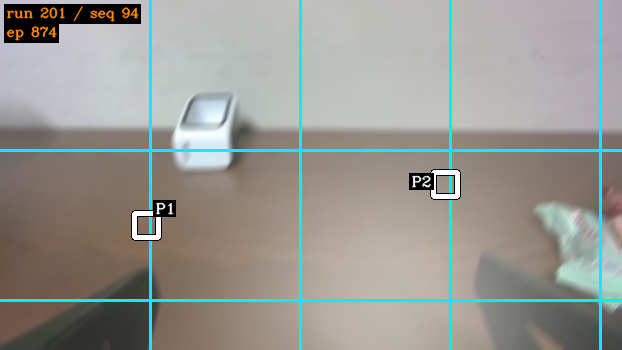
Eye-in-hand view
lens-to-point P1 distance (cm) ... 37.8
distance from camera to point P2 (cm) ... 43.4
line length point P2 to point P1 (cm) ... 39.0
